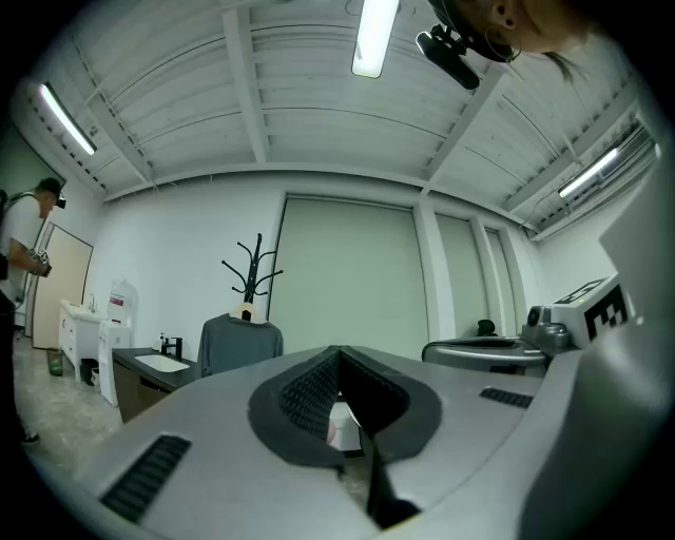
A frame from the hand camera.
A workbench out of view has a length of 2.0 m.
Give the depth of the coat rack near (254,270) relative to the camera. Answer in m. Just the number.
0.98

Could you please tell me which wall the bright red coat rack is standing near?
The coat rack is actually black rather than bright red, and it stands near the back wall.

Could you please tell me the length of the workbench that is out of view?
2.0 m

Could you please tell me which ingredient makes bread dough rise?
Yeast

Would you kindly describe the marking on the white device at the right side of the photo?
Black and white blocky squares

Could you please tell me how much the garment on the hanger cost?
I'm afraid the photo can't show what the garment cost.

